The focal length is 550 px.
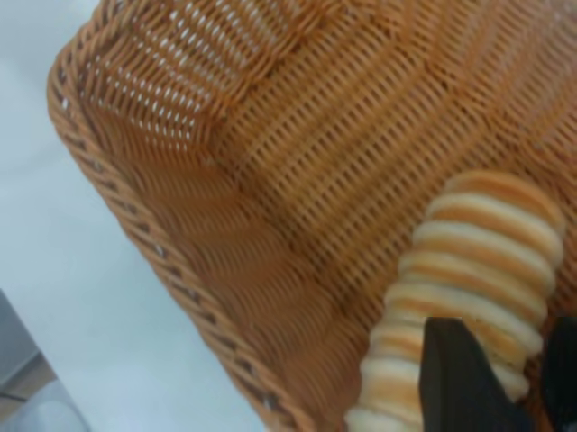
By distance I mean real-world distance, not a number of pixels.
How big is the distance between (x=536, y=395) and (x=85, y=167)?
0.786ft

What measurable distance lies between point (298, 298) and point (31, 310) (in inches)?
7.58

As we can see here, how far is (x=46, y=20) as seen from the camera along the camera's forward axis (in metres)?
0.401

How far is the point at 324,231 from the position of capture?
1.002 feet

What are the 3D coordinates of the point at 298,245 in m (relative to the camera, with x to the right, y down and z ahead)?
(0.009, 0.014, 0.308)

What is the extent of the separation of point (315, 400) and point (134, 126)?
0.172 meters

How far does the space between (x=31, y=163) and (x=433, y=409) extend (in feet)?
1.148

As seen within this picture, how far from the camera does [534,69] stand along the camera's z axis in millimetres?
249

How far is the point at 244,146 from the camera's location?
32.6 centimetres

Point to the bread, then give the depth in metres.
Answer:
(469, 265), 0.230 metres

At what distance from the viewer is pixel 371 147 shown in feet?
1.000

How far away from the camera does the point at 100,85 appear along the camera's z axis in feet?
0.926

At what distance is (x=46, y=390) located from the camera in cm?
35.2

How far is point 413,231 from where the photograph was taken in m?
0.290

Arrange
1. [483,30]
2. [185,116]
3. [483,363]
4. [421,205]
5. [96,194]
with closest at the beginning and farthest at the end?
[483,363], [483,30], [421,205], [185,116], [96,194]

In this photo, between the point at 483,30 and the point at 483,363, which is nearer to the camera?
the point at 483,363

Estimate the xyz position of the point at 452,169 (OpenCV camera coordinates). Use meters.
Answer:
(0.089, -0.027, 0.290)

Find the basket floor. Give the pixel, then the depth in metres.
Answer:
(297,153), 0.316 metres

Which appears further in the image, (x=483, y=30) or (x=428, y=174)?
(x=428, y=174)
